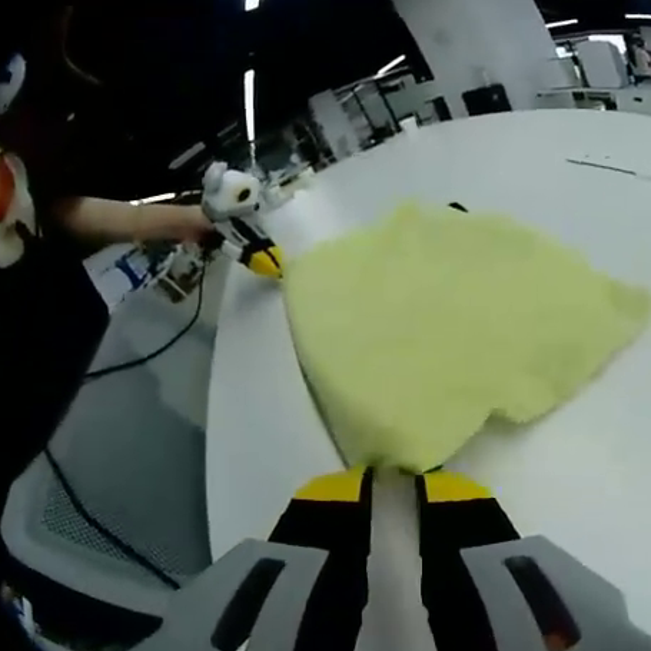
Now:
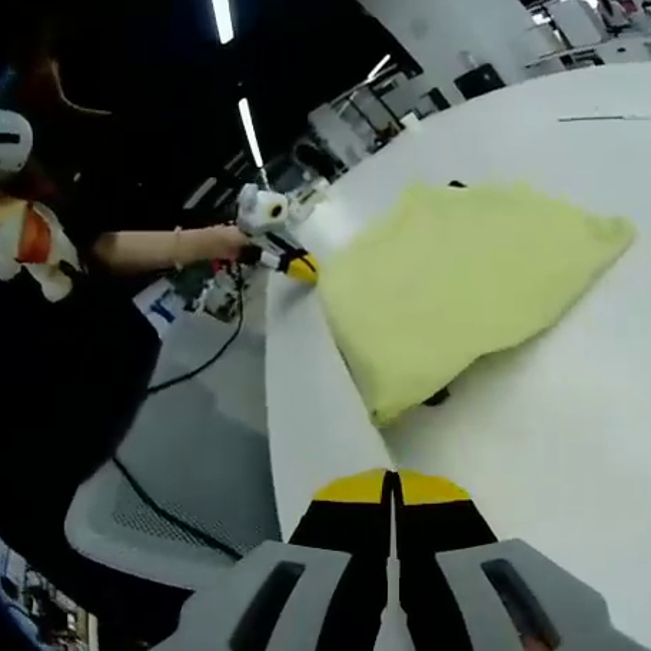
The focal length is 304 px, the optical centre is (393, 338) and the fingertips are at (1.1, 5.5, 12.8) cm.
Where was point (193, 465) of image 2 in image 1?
[128, 468]
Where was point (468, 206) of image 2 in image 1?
[468, 234]
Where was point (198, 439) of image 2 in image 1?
[135, 438]
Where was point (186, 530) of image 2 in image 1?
[117, 545]
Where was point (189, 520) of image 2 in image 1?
[120, 533]
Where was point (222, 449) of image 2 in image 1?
[162, 450]
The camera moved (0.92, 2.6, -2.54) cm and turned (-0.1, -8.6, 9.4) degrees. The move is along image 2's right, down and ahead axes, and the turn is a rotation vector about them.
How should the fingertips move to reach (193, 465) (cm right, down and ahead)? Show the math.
Match in image 1: (128, 468)
Lens distortion: too large to triangulate
Depth by eye: about 22.5 cm
Right of the camera: about -19.1 cm
Down from the camera: about 12.2 cm
From the fingertips = (right, down, depth) - fingertips = (-19.1, 12.2, 22.5) - (1.1, 5.5, 12.8) = (-20.2, 6.7, 9.7) cm
Between the fingers? no
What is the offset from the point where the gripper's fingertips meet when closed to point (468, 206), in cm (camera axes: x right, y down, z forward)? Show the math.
Match in image 1: (468, 234)
Lens distortion: too large to triangulate
Depth by eye: about 28.9 cm
Right of the camera: about 7.8 cm
Down from the camera: about -13.7 cm
From the fingertips = (right, down, depth) - fingertips = (7.8, -13.7, 28.9) - (1.1, 5.5, 12.8) = (6.7, -19.2, 16.1) cm
Between the fingers? no
